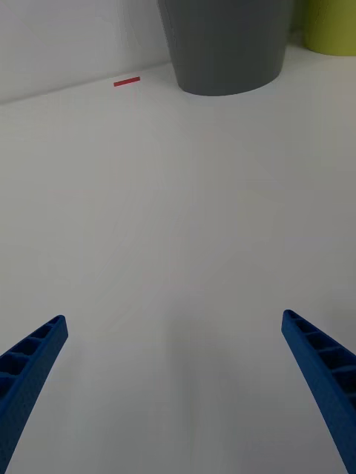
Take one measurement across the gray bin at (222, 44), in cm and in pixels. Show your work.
True size ≈ 15.8 cm
Edge pixels: (168, 48), (285, 48)
Size in pixels = 285 − 168 = 117 px
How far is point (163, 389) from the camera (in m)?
0.165
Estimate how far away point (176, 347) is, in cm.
17.9
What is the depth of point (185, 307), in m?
0.196
